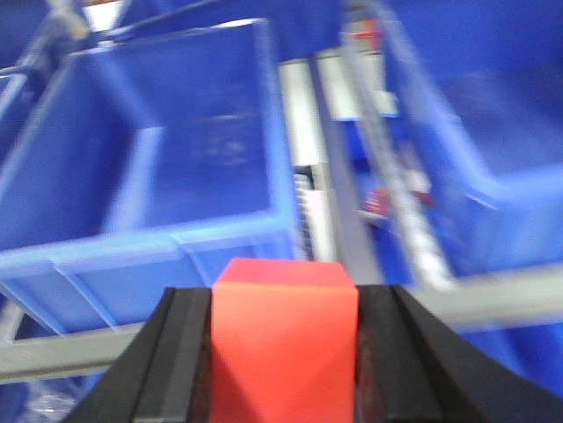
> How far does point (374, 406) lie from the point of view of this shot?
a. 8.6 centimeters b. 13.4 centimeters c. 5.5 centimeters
a
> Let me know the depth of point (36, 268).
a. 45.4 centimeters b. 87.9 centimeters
a
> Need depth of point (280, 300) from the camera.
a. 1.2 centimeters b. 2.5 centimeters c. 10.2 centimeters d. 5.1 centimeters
c
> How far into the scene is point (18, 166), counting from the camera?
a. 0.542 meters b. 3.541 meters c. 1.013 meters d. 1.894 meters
a
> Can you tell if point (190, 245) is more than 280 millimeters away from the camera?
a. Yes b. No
a
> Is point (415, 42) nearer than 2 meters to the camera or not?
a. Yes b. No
a
